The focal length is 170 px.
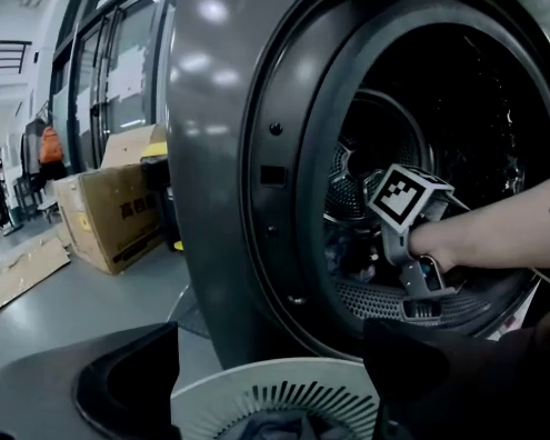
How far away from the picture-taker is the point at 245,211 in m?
0.118

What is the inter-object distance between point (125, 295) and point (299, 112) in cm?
81.5

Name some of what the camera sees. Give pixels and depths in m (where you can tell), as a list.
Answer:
- basket (199, 408)
- cardboard box (110, 213)
- machine (221, 126): 0.100 m

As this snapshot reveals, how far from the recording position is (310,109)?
3.81 inches

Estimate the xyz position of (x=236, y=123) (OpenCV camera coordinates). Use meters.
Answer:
(-0.024, -0.061, 0.098)

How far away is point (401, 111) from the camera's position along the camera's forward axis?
1.375ft

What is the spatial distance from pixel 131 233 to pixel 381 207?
3.214 ft

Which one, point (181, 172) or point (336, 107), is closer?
point (336, 107)

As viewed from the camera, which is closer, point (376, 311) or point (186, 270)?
point (376, 311)

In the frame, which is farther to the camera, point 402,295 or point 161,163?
point 161,163

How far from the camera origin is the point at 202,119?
10.0cm

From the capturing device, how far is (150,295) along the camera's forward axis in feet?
1.711

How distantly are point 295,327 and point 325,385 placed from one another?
111mm

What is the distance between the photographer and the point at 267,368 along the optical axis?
13.9 centimetres

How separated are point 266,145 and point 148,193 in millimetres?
942

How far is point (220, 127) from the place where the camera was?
0.328 feet

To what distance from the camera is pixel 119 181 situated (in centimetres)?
59.5

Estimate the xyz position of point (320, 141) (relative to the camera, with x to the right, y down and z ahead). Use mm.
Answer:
(29, -50, 102)
